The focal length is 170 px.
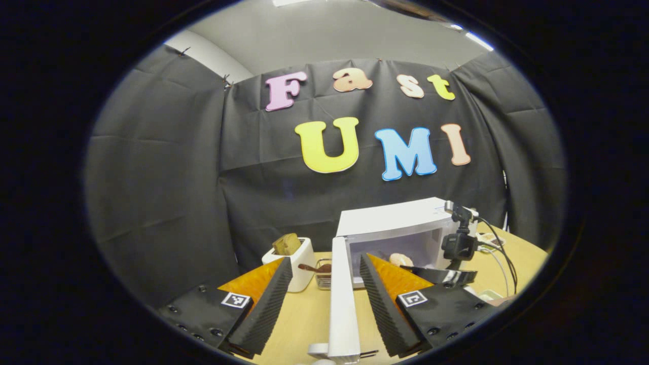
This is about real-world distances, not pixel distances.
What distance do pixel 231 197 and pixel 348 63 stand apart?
1.28m

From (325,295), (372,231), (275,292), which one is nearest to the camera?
(275,292)

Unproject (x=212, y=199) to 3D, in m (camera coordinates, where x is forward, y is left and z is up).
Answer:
(0.690, 0.576, -0.089)

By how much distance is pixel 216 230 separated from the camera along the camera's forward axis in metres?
0.68

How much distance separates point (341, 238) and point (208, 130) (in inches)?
37.08

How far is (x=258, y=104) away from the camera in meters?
0.87

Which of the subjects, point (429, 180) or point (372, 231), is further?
point (429, 180)

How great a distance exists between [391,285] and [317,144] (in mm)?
818

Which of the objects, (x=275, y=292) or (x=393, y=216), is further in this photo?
(x=393, y=216)

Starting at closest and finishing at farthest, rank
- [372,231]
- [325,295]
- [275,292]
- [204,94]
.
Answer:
[275,292]
[372,231]
[325,295]
[204,94]

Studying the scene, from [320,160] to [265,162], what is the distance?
292 millimetres

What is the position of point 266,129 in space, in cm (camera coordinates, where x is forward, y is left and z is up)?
(84.7, 32.9, 36.3)

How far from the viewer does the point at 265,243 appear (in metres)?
0.81

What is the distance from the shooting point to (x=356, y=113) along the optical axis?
2.762 ft

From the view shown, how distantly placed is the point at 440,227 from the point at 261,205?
2.632ft

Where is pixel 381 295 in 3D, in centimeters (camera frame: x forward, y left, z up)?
(7.1, -3.4, -7.5)

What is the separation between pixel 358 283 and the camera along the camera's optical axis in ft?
1.40

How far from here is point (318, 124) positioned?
84.4 centimetres

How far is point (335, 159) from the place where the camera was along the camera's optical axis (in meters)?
0.82

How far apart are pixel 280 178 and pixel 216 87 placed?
3.105ft

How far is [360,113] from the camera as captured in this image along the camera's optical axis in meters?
0.84

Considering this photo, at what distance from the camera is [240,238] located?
80.6cm

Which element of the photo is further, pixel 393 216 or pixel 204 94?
pixel 204 94
